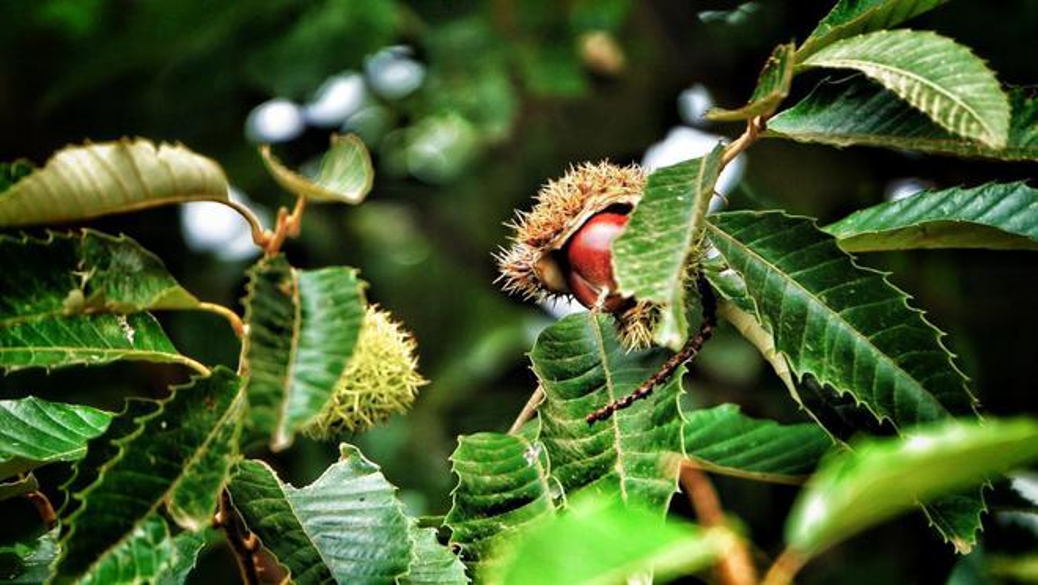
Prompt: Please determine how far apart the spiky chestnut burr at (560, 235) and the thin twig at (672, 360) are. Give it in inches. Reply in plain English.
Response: It's about 2.1 inches.

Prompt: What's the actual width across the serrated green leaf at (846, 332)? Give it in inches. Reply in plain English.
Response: I'd estimate 1.5 inches.

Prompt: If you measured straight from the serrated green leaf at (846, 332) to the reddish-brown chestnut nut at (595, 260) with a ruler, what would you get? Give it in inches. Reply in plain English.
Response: approx 2.9 inches

